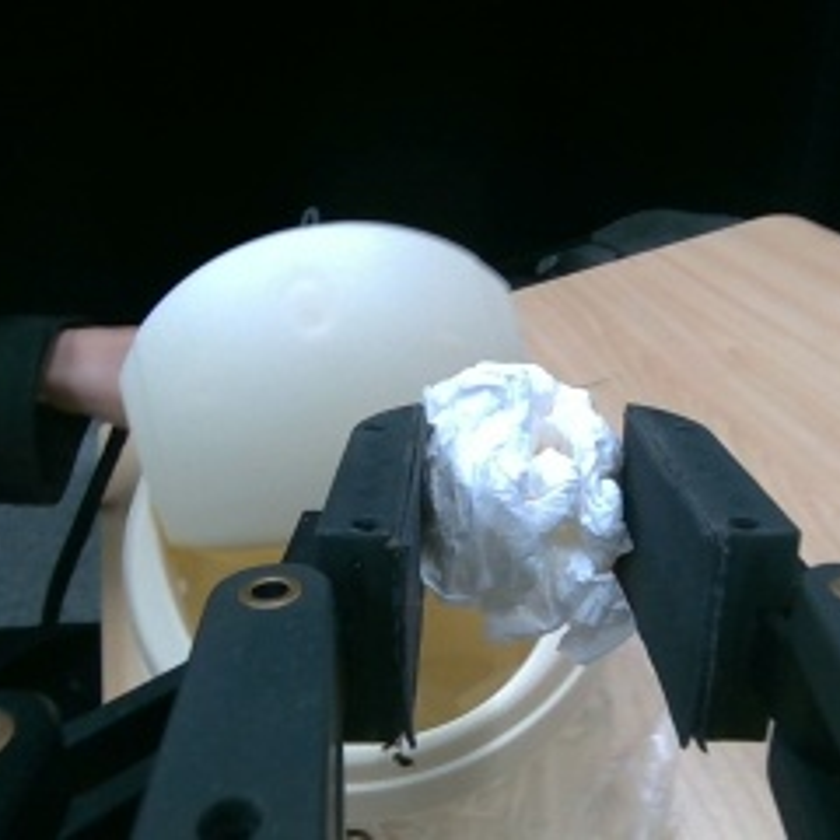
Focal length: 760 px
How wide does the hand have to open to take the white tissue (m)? The white tissue: about 0.023 m.
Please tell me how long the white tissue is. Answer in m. It comes to about 0.037 m.
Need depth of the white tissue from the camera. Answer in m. 0.093 m.
